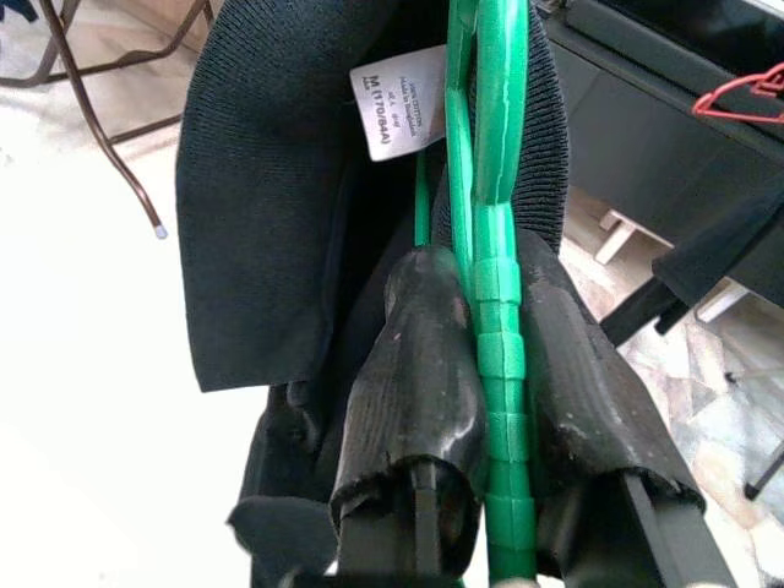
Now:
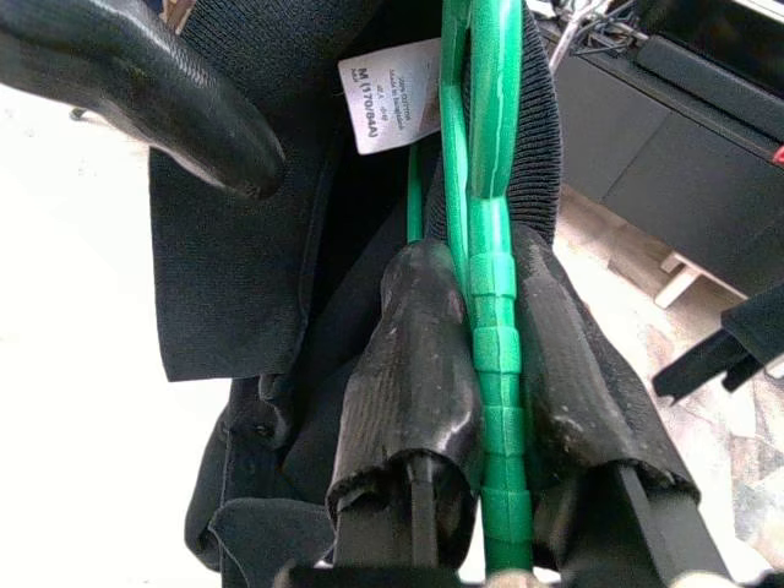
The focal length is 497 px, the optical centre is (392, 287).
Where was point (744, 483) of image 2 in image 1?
[679, 420]
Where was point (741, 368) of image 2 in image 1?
[672, 312]
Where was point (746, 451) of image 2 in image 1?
[681, 391]
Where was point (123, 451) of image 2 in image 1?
[68, 445]
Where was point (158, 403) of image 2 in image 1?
[103, 393]
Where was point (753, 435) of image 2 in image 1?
[688, 376]
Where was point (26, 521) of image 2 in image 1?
out of view
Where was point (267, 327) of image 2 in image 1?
moved
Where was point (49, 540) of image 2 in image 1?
out of view
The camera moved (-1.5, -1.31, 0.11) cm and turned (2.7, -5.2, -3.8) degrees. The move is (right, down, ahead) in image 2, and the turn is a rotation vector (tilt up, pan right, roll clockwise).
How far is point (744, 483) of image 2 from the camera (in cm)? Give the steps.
Match in image 1: (679, 420)
Lens distortion: small
With the camera's turn undone = (679, 420) rotated by (-2.7, 5.2, 3.8) degrees = (737, 476)
Shift in x = 737 − 744 = -7 px, too small to triangulate
Estimated depth ≈ 107.0 cm
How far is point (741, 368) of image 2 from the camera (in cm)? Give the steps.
Match in image 1: (672, 312)
Lens distortion: small
With the camera's turn undone = (672, 312) rotated by (-2.7, 5.2, 3.8) degrees = (733, 359)
Shift in y = 359 − 368 = -9 px, too small to triangulate
Estimated depth ≈ 103.3 cm
